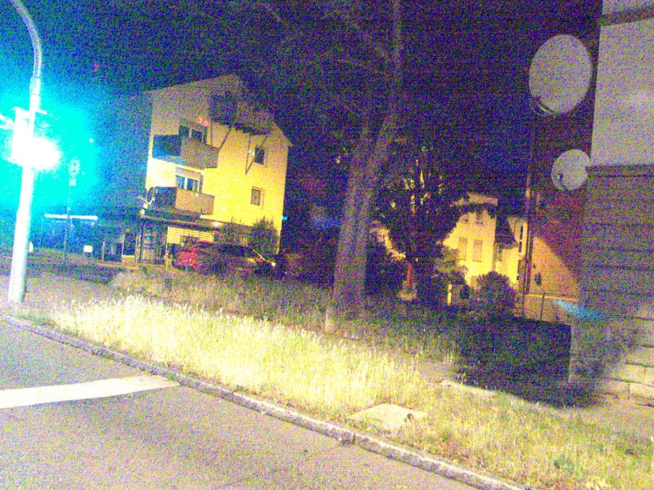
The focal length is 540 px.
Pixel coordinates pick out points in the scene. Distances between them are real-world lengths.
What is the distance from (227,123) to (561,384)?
29.7 m

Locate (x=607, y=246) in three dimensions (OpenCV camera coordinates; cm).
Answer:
(370, 1, 681)

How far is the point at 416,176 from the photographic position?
880 inches

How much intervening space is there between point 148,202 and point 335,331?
74.8 ft

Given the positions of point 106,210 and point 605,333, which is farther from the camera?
point 106,210

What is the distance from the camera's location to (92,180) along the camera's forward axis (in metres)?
33.7

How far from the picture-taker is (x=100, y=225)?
33.3 meters

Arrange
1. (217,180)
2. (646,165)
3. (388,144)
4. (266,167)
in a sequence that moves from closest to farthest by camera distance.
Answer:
1. (646,165)
2. (388,144)
3. (217,180)
4. (266,167)

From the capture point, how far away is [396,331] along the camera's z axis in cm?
1026

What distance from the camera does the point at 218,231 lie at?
34783 mm

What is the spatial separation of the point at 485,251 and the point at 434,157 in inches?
911

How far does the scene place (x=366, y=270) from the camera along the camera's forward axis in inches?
478

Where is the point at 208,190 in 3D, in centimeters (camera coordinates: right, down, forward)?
(-699, -314, 3388)

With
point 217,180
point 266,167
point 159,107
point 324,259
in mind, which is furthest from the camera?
point 266,167

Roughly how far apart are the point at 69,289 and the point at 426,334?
7.89 m

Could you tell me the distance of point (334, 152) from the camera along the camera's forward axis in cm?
2324

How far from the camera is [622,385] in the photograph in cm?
653

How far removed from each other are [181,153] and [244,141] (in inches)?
245

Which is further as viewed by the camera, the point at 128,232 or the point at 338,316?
the point at 128,232

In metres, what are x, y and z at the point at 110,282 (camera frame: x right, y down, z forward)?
(-5.32, 0.91, 14.22)

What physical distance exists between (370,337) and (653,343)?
4.63 meters

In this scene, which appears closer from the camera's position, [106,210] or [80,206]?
[106,210]

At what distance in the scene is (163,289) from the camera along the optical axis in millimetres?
12860
